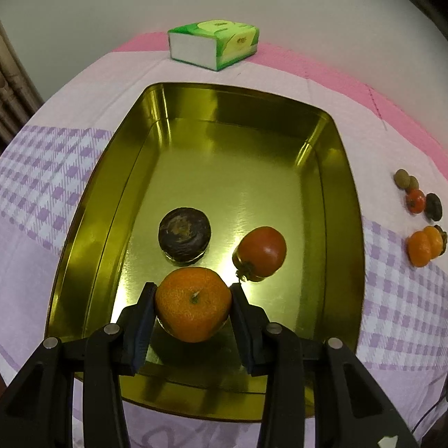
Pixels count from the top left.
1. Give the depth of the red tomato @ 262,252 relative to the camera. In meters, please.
0.123 m
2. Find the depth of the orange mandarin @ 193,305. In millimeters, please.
93 mm
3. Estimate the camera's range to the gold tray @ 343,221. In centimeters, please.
12.6 cm
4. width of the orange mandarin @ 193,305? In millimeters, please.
38 mm
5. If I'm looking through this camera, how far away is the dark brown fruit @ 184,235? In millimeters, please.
135 mm
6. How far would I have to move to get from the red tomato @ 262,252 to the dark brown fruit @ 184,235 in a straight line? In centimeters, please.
4.9 cm
